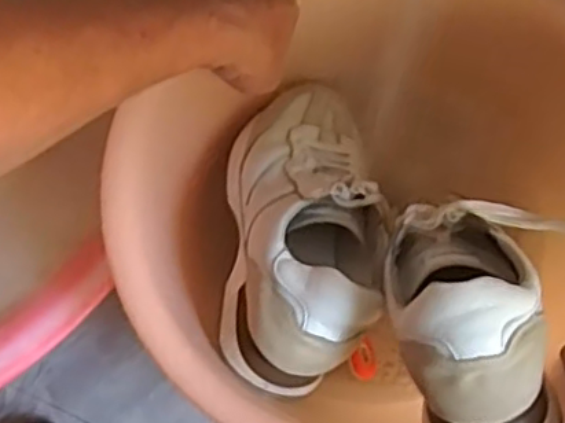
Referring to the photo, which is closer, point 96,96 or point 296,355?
point 96,96

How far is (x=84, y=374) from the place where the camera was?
0.682 m

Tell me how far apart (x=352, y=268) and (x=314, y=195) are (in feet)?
0.260

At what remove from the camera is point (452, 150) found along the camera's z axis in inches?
26.17

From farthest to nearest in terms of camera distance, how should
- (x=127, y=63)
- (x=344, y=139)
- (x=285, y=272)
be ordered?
(x=344, y=139) > (x=285, y=272) > (x=127, y=63)

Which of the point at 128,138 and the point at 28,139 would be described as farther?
the point at 128,138

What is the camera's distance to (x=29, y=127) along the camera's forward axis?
31.3 centimetres

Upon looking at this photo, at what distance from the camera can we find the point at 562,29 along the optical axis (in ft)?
1.888

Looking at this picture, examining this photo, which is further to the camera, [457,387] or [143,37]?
[457,387]

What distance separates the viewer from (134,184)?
55.9 cm

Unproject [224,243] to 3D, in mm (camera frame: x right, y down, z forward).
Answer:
(-47, 26, 641)

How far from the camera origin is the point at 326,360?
527 mm

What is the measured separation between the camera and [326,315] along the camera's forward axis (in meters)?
0.509

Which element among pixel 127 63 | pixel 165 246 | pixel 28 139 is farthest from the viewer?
pixel 165 246

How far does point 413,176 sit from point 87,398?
0.339m

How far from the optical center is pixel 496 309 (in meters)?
0.439

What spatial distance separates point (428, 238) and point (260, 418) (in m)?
0.175

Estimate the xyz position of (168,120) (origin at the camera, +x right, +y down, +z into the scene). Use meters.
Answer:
(-0.086, -0.069, 0.597)

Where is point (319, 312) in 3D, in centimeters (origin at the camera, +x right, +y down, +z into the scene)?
(2.4, 6.5, 50.8)

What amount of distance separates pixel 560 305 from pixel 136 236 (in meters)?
0.323

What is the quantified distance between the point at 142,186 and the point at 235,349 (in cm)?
13.4

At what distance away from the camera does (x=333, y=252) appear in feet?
1.996

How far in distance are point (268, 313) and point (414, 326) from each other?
0.106m
